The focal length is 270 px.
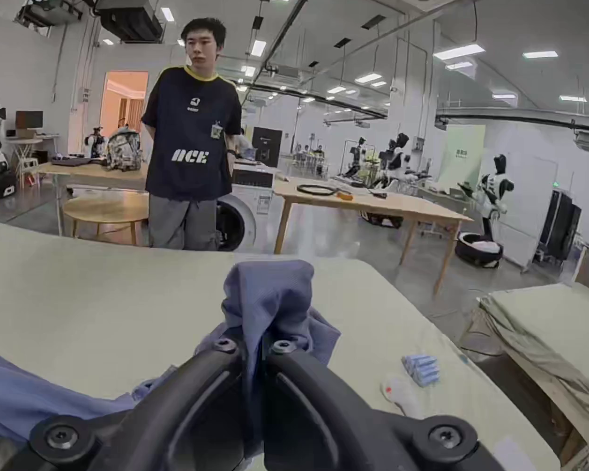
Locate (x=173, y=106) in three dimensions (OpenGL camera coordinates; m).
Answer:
(-0.540, 0.590, -1.031)

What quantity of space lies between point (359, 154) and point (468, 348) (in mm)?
5687

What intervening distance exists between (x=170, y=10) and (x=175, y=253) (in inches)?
294.10

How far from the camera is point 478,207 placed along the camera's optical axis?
10.964ft

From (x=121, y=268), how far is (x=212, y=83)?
935mm

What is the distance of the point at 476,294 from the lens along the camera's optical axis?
7.857ft

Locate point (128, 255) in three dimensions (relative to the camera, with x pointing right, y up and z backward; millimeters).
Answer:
(-571, -81, -803)

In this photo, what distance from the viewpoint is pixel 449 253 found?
2.205 meters

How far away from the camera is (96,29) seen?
3.566 meters

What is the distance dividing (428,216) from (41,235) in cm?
226.6

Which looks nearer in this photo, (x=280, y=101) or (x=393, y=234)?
(x=393, y=234)

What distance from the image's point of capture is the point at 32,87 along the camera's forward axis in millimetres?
2896

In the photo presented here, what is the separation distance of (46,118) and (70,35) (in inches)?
77.39

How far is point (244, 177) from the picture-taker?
139.9 cm

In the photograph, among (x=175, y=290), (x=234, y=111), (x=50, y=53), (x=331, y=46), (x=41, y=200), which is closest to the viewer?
(x=175, y=290)

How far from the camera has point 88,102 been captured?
4350mm

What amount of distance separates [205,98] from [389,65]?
7.115 metres

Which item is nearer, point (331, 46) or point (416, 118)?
point (416, 118)

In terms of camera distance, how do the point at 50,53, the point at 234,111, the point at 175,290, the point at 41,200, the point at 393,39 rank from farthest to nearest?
1. the point at 393,39
2. the point at 50,53
3. the point at 41,200
4. the point at 234,111
5. the point at 175,290

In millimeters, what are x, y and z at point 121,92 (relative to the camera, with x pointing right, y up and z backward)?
(-4025, 3388, -4776)

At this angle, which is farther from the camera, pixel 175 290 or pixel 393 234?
pixel 393 234

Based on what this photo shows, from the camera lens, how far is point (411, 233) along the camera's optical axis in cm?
270.8

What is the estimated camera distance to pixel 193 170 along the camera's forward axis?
113.4cm
